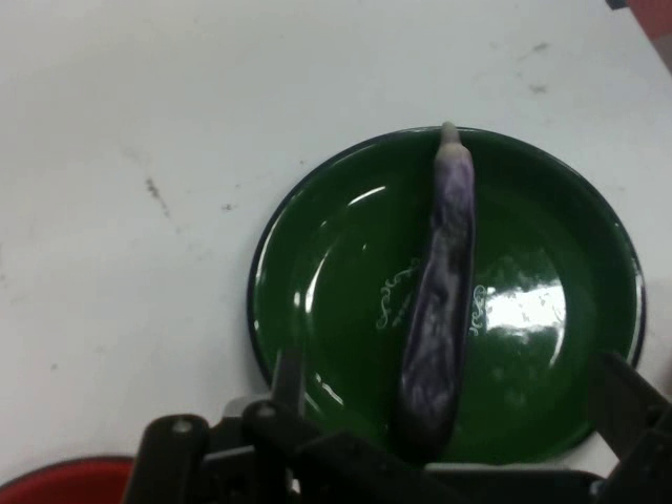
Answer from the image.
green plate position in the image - x=315, y=315
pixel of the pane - not in view
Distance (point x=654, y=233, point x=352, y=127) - 8.5 inches
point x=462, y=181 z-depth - 15.0 inches
